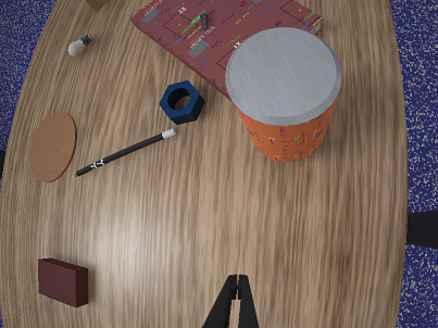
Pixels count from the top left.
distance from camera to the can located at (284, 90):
0.164 meters.
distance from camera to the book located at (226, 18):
0.294 meters.
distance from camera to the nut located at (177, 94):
0.299 meters.
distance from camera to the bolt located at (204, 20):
0.292 meters.
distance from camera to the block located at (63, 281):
0.278 meters.
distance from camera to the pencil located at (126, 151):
0.303 meters.
